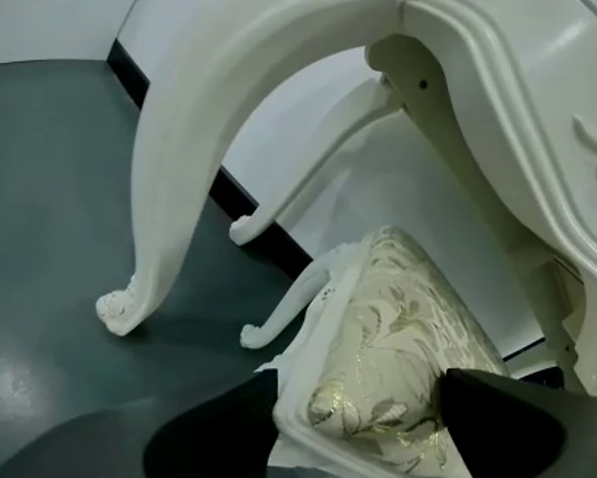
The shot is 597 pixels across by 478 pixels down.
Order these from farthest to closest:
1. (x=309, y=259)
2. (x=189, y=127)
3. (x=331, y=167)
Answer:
1. (x=309, y=259)
2. (x=331, y=167)
3. (x=189, y=127)

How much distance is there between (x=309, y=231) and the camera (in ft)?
2.085

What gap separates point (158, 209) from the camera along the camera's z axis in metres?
0.172

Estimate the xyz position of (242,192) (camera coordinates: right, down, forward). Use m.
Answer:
(-0.163, -0.135, 0.659)

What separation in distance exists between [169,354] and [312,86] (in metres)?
0.636

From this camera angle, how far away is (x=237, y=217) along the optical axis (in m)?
0.688

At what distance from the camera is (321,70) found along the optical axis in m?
0.464

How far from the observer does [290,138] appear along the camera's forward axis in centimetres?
55.4

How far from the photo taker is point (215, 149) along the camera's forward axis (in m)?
0.163

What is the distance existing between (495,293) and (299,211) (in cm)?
63.4

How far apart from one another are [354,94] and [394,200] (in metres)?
0.264

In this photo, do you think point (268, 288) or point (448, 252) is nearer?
point (448, 252)

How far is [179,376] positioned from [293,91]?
65.2cm

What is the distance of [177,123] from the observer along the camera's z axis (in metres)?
0.126

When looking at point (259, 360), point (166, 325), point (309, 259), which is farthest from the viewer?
point (309, 259)

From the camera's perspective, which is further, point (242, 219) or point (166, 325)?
point (242, 219)

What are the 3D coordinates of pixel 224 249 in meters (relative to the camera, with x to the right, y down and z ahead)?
(-0.202, 0.025, 0.617)

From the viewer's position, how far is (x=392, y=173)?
19.35 inches

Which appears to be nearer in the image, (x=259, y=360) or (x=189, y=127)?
(x=189, y=127)

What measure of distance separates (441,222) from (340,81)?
41.8 cm

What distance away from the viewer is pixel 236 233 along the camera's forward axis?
2.047 ft

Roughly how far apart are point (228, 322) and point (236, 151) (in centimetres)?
45.1

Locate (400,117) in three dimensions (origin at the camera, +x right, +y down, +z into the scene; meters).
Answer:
(0.212, -0.282, 0.440)
